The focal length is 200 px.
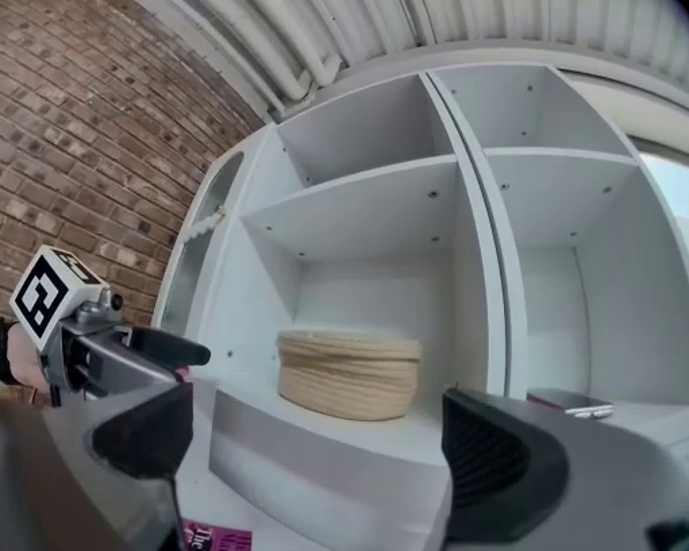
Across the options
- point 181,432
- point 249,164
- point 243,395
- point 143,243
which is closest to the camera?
point 181,432

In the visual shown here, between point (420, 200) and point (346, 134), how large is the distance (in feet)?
1.155

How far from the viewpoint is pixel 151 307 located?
48.3 centimetres

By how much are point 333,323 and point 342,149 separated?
0.486 meters

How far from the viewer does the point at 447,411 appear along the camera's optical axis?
8.8 centimetres

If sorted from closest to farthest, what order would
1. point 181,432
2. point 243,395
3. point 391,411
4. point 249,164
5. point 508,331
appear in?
point 181,432
point 508,331
point 391,411
point 243,395
point 249,164

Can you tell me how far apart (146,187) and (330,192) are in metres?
0.663

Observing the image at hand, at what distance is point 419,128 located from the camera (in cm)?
46.3

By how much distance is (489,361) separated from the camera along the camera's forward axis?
142 mm

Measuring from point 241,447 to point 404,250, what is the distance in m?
0.817

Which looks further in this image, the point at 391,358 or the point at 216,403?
the point at 216,403

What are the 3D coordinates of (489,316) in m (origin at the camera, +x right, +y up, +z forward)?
(0.124, -0.033, 0.155)

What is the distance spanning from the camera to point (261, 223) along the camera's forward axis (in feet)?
1.290

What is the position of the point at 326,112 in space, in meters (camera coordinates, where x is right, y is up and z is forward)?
(-0.036, 0.413, 0.446)

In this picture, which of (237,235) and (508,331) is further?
(237,235)

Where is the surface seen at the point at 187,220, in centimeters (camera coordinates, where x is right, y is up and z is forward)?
(-45.6, 17.1, 49.2)

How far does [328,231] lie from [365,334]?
9.21 inches

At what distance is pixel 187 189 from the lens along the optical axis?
0.611 m

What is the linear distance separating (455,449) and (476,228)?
7.45 inches

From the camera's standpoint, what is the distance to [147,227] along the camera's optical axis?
1.577 feet

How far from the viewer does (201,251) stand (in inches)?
15.70

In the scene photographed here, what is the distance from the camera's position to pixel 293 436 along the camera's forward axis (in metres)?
0.474

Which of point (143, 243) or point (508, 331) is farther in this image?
point (143, 243)
